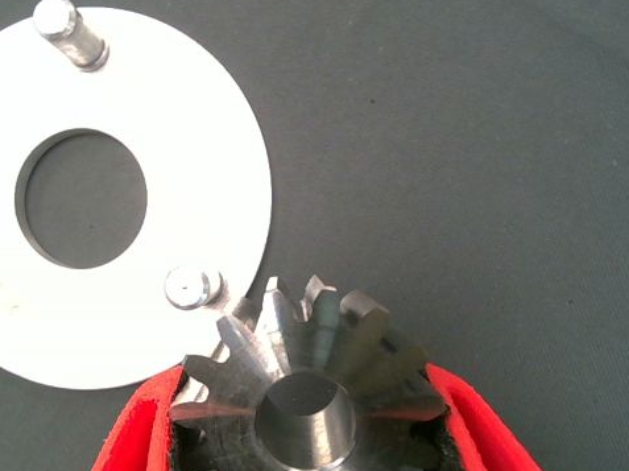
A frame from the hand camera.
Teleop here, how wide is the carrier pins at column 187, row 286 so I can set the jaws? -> 0.013 meters
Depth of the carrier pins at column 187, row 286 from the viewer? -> 0.151 meters
